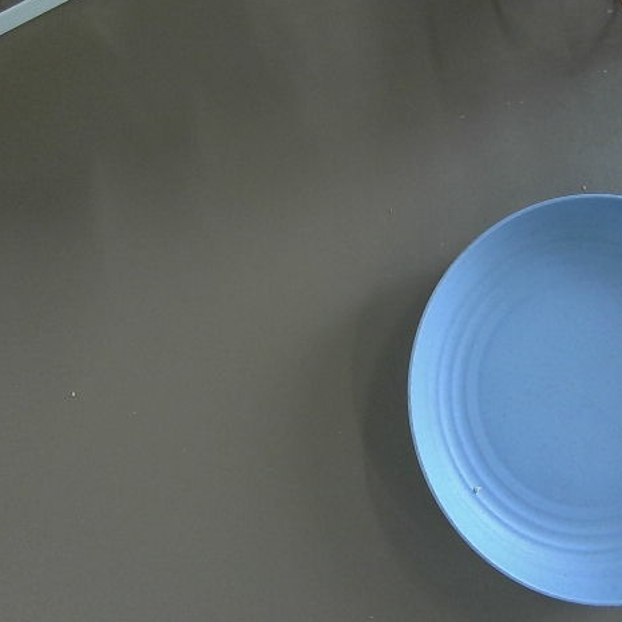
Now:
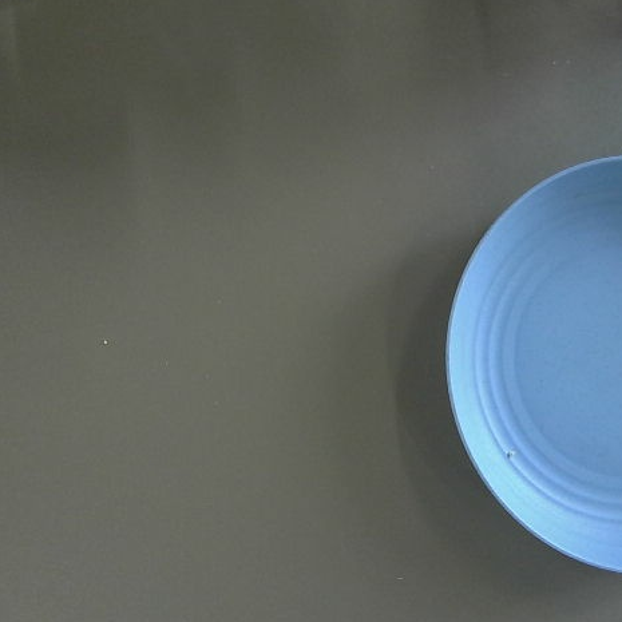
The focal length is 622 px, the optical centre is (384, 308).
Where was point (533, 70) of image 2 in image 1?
[488, 111]
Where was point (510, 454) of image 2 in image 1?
[476, 489]
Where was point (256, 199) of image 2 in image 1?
[219, 248]
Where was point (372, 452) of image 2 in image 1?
[340, 493]
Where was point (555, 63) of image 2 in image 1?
[510, 104]
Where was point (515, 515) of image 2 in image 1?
[481, 552]
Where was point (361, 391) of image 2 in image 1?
[328, 433]
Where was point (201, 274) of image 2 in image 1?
[166, 324]
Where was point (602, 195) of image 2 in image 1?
[558, 233]
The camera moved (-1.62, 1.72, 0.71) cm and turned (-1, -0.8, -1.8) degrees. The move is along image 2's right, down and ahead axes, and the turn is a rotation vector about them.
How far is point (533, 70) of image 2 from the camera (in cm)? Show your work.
Same point in image 1: (488, 111)
Lens distortion: small
Corrected for the turn = (488, 111) rotated by (1, 0.8, 1.8) degrees = (504, 102)
Disparity in y = 102 - 70 = 32 px
Pixels from centre = 102 - 308 = -206 px
Depth = (focal length * move down - pixels from centre * move ahead) / disparity = (622 * 1.72 - (-206) * 0.71) / 32 = (1069.84 - (-146.26)) / 32 = 1216.1 / 32 = 38.0 cm
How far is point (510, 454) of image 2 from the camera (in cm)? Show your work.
Same point in image 1: (476, 489)
Lens distortion: small
Corrected for the turn = (476, 489) rotated by (1, 0.8, 1.8) degrees = (479, 481)
Disparity in x = 479 - 510 = -31 px
Pixels from centre = 479 - 384 = 95 px
Depth = (focal length * move right - pixels from centre * move ahead) / disparity = (622 * (-1.62) - 95 * 0.71) / (-31) = (-1007.64 - 67.45) / (-31) = -1075.09 / (-31) = 34.7 cm
